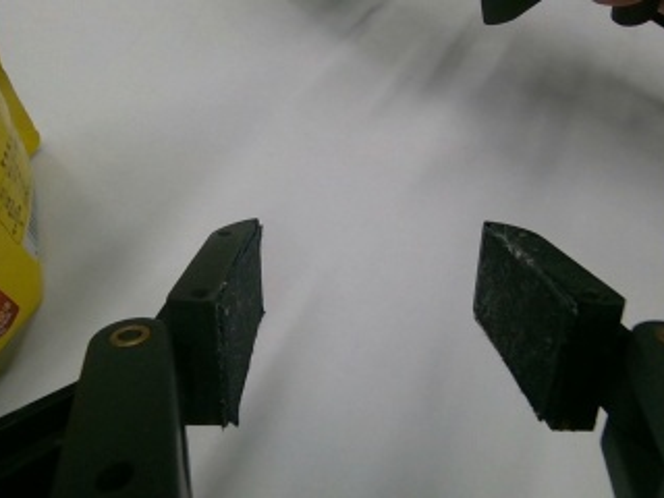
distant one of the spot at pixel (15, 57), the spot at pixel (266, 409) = The spot at pixel (15, 57).
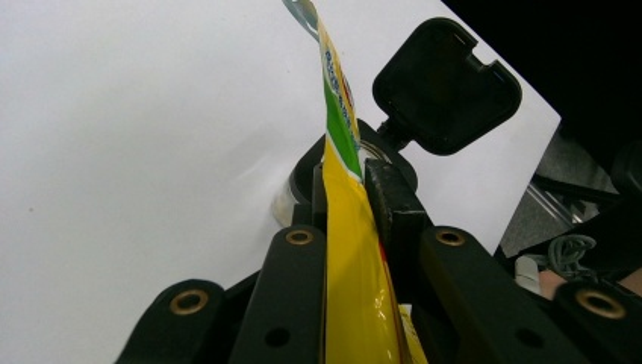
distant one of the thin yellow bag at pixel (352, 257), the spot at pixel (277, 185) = The spot at pixel (277, 185).
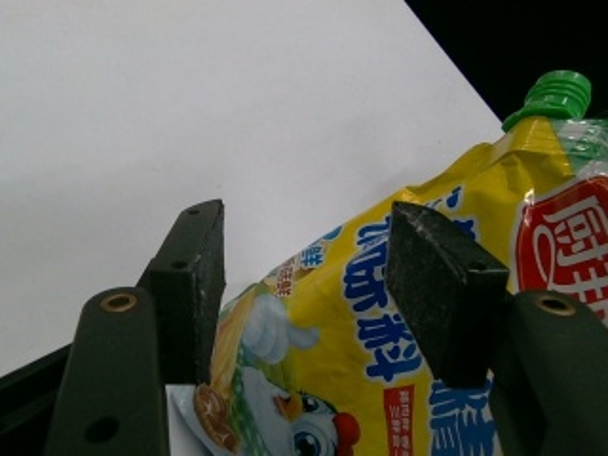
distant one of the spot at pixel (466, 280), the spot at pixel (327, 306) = The spot at pixel (327, 306).
